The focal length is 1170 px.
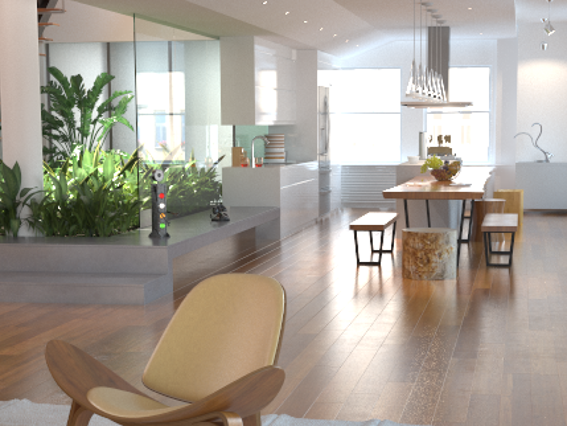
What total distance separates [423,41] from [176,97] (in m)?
7.11

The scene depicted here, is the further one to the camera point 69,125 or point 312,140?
point 312,140

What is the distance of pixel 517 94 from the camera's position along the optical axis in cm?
1713

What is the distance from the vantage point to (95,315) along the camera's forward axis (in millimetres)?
8055

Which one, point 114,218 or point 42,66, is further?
point 42,66

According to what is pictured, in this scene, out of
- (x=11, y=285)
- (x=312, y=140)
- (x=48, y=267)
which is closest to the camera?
(x=11, y=285)

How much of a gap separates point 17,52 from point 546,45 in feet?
28.5

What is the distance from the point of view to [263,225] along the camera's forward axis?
13.3 m

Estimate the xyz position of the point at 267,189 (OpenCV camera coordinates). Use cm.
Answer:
(-18, -26, 1331)

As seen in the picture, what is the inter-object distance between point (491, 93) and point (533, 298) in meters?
9.58

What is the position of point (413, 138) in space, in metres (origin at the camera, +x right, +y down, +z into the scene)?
(1.99, -1.14, 18.01)

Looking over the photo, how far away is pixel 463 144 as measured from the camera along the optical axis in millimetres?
17964

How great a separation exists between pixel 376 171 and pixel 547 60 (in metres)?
3.05

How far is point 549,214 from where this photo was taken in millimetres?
16561

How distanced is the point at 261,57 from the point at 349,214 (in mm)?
3907

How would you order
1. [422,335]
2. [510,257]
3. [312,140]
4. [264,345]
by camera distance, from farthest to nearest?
[312,140], [510,257], [422,335], [264,345]

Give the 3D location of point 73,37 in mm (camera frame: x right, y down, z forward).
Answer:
(-2503, -2079, 14227)

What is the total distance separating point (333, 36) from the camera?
14.8m

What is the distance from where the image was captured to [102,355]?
6.65m

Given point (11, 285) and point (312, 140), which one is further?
point (312, 140)

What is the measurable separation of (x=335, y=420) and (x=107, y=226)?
507cm

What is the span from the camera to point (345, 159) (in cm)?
1835

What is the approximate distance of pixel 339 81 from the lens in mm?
17436
